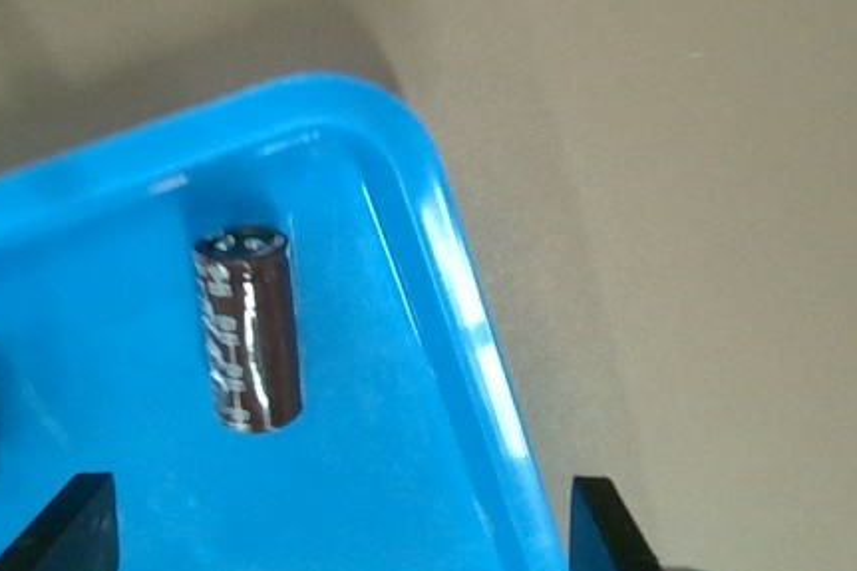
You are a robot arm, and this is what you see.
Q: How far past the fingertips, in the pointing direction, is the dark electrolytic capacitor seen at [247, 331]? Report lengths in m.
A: About 0.072m along the axis.
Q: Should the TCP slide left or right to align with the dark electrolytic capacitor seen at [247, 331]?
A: Left, I think.
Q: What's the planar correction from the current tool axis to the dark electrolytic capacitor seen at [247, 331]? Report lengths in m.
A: Go 0.034m to the left and 0.025m up.
